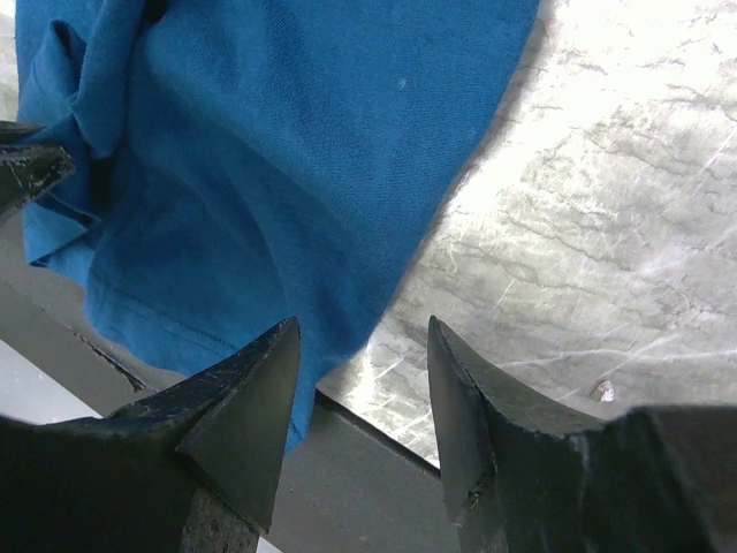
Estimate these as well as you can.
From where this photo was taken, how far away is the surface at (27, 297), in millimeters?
279
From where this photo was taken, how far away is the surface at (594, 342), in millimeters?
148
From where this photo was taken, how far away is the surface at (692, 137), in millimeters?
119
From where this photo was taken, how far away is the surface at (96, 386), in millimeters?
278
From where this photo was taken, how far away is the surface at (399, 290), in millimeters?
173
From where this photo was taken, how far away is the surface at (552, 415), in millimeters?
72
